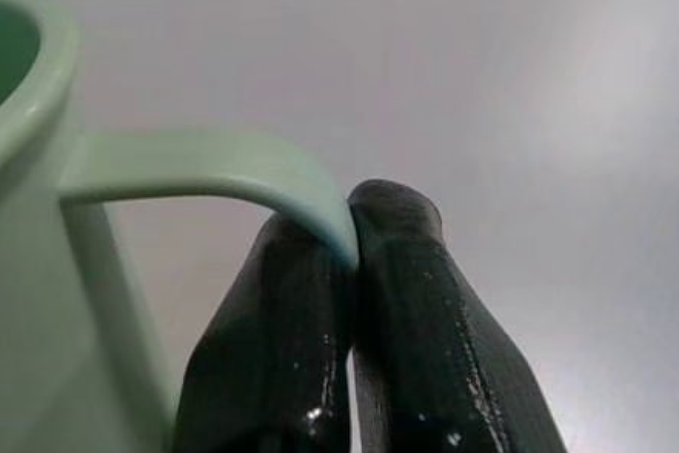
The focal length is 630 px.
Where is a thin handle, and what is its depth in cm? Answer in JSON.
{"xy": [167, 162], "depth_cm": 7.8}
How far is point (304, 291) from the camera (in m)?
0.068
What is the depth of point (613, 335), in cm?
12.8
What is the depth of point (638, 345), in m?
0.126
